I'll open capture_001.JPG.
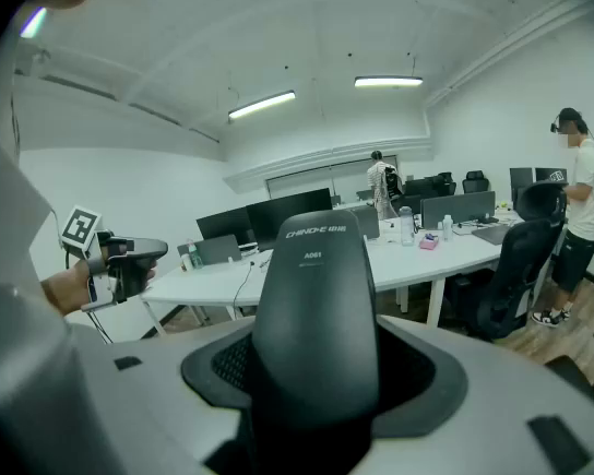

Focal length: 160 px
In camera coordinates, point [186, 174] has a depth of 3.0 m.
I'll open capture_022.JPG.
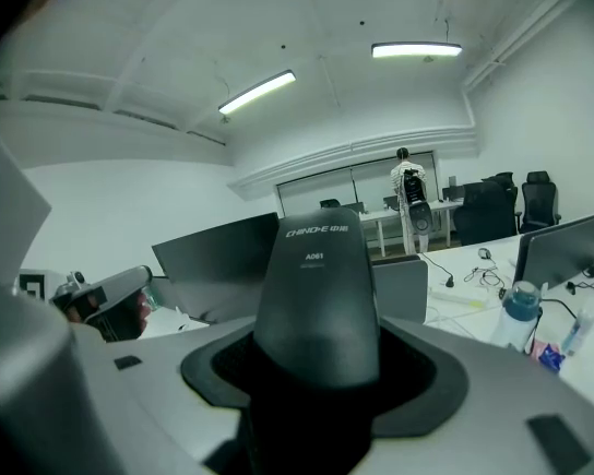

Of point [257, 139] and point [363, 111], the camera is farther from point [257, 139].
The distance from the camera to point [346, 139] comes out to 2.9 m.
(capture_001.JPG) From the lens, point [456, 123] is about 2.0 m away.
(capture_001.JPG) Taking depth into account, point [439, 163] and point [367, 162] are 1.8 m apart.
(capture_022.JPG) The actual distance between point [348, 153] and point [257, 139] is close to 2.1 m.
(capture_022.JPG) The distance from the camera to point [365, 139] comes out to 2.5 m.
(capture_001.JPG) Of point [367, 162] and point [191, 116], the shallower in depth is point [191, 116].
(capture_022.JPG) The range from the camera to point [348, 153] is 2.9 m.
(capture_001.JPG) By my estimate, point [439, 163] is 2.9 m from the camera.
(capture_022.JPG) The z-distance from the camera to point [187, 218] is 2.7 m.
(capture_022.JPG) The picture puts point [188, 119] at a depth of 2.5 m.
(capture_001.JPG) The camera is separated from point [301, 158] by 3.6 m.
